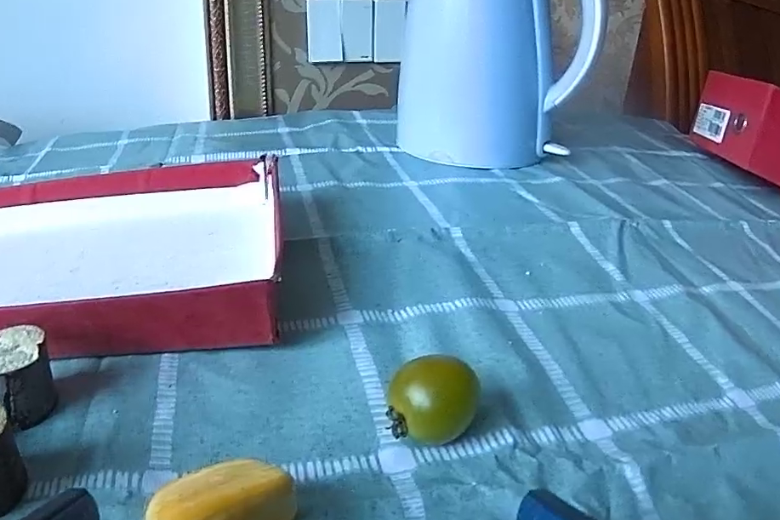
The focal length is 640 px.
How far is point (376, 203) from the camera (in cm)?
46.5
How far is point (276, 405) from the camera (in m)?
0.27
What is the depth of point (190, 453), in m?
0.24
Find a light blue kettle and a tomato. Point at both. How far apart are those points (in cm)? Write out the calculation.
Light blue kettle: at (481, 88), depth ≈ 52.1 cm
Tomato: at (433, 391), depth ≈ 23.1 cm
Offset in the image plane ≈ 26.6 cm
Depth offset = 52.1 − 23.1 = 29.0 cm
Straight-line distance = √(offset in the image plane² + depth offset²) = √(26.6² + 29.0²) = 39.4 cm
